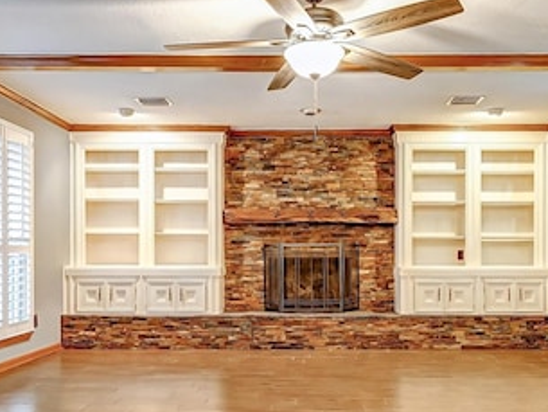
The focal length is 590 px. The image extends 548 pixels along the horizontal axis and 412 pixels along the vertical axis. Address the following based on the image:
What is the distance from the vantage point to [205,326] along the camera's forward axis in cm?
644

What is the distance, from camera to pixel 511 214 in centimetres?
691

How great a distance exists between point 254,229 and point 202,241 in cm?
65

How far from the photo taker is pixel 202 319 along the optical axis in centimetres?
645

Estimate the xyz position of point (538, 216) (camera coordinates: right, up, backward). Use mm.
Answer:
(3014, -136, -6688)

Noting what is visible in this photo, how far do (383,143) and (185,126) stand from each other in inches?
91.0

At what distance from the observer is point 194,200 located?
6860mm

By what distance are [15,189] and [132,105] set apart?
1.35m

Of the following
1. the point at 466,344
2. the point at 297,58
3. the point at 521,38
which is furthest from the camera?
the point at 466,344

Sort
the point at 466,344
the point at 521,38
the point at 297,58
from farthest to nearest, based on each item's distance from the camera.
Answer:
1. the point at 466,344
2. the point at 521,38
3. the point at 297,58

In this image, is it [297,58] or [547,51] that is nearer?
[297,58]

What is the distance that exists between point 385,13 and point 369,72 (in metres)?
1.76

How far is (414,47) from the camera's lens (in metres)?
4.20

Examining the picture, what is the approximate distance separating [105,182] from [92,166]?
302mm

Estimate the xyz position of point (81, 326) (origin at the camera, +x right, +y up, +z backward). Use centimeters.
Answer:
(-213, -134, -644)

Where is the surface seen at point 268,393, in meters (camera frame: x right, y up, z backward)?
(-0.04, -1.41, -4.31)

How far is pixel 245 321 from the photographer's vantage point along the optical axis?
6425 mm

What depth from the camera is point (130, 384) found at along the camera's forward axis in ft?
15.3

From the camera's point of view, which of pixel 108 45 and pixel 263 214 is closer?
pixel 108 45

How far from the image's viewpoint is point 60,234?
6490mm

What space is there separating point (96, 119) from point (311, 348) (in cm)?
342

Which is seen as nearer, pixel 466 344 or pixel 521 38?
pixel 521 38

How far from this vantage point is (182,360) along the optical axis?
572 cm
